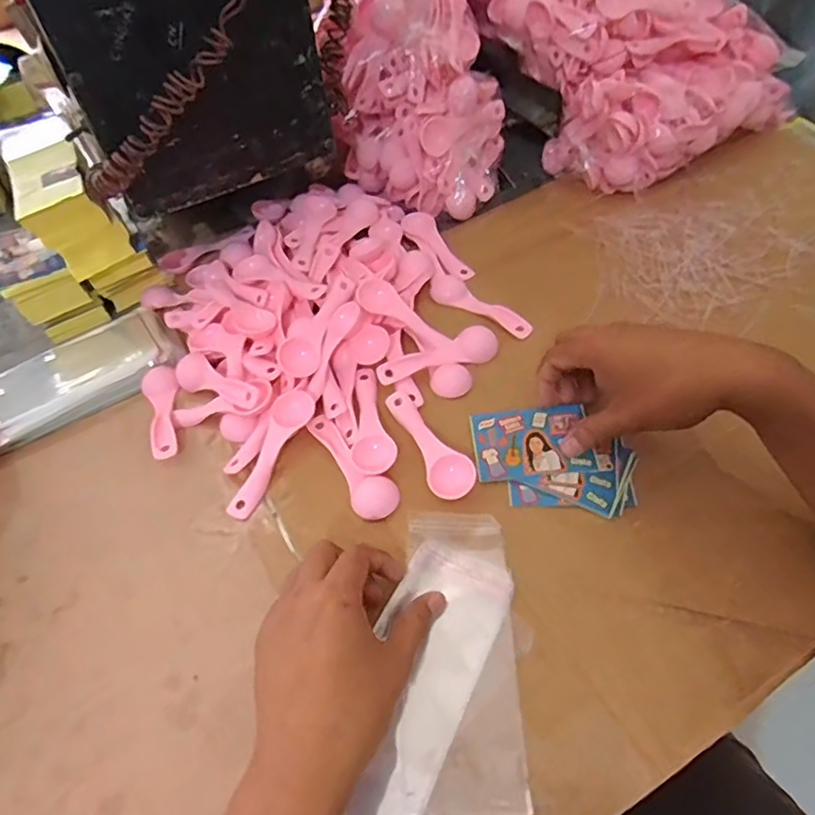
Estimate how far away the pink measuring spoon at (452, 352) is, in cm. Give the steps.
Opposite edges: (376, 370), (498, 342)
Physical size across the view ≈ 11.0 cm
Size in the image = √((498 − 376)² + (370 − 342)²) = 125 px
Focal length ≈ 570 px
Distance from the camera = focal length × physical size ÷ size in the image = 570 × 11.0 ÷ 125 = 50.2 cm
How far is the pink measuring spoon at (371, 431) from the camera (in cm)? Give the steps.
Opposite edges: (372, 369), (371, 475)
Physical size across the view ≈ 8.6 cm
Size in the image = √((372 − 371)² + (475 − 369)²) = 106 px
Distance from the camera = focal length × physical size ÷ size in the image = 570 × 8.6 ÷ 106 = 46.2 cm
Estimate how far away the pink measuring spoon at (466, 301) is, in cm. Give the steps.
Opposite edges: (430, 283), (532, 328)
Physical size across the view ≈ 10.7 cm
Size in the image = √((532 − 430)² + (328 − 283)²) = 111 px
Distance from the camera = focal length × physical size ÷ size in the image = 570 × 10.7 ÷ 111 = 54.9 cm
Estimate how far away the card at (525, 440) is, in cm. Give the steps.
Opposite edges: (476, 466), (596, 453)
Physical size across the view ≈ 9.5 cm
Size in the image = √((596 − 476)² + (466 − 453)²) = 121 px
Distance from the camera = focal length × physical size ÷ size in the image = 570 × 9.5 ÷ 121 = 44.8 cm
